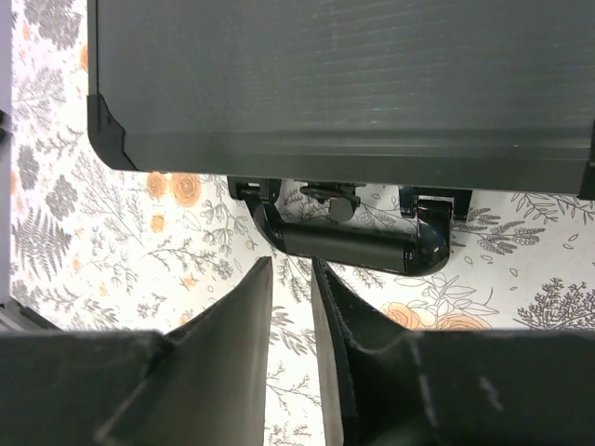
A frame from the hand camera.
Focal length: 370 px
<question>Work out how far the point at 104,105 is from the camera's viewpoint. Measure in millimeters. Tell me briefly.</question>
<answer>Approximately 228 millimetres.</answer>
<question>how far the point at 561,39 from the handle near 353,246
Measure in millimeters. Tell me briefly.</question>
<answer>Estimated: 151 millimetres.</answer>
<question>What's the distance to the handle near 353,246 from the camera position (millimeters)? Tell me briefly.</question>
<answer>237 millimetres, roughly.</answer>
